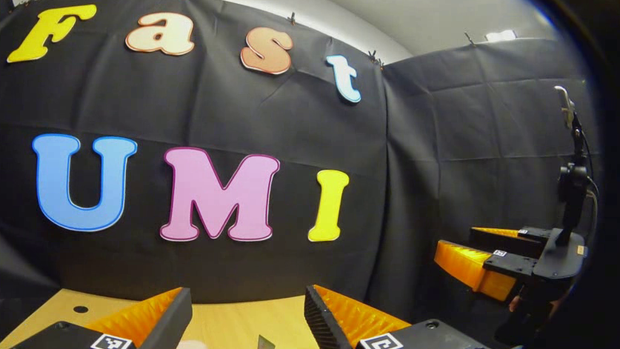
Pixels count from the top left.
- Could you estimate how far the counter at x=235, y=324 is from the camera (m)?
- 0.533m.
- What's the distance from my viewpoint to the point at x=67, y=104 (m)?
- 0.387m.
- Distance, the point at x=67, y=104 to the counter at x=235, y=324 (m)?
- 0.915m.
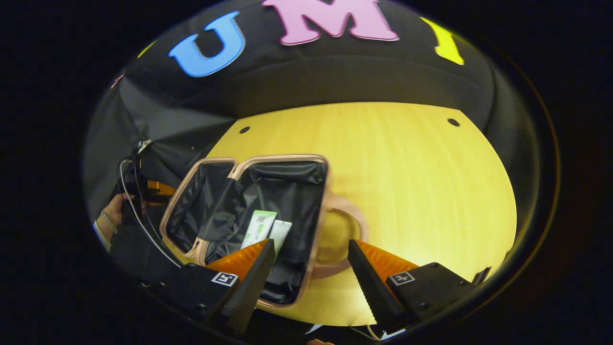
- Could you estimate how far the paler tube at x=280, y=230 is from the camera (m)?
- 0.270m.
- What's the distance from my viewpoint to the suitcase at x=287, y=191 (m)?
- 0.330m.
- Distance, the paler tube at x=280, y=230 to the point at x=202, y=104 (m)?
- 0.683m.
